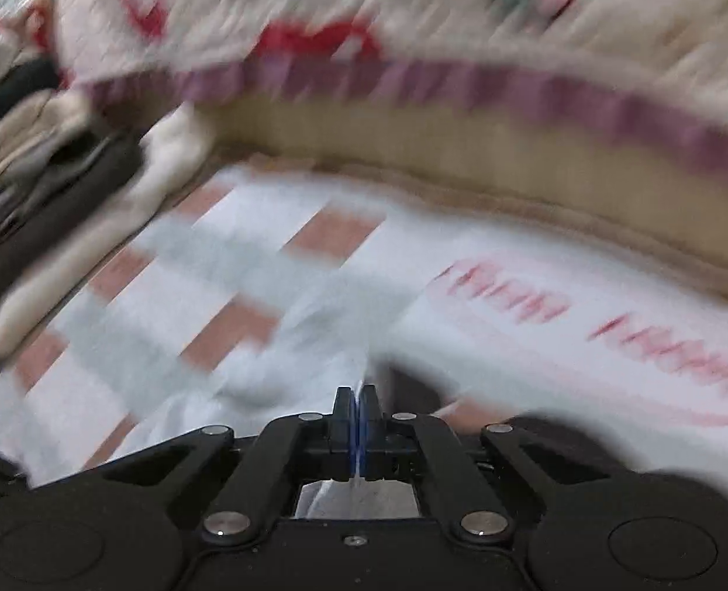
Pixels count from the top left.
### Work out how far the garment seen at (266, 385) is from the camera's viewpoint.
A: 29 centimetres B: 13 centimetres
A

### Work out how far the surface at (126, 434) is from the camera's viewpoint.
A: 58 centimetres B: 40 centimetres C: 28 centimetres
C

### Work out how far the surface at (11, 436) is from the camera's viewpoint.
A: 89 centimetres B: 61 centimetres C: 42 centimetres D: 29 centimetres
D

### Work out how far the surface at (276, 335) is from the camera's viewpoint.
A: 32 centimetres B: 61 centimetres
A

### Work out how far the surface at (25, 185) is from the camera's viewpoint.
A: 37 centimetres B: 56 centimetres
A

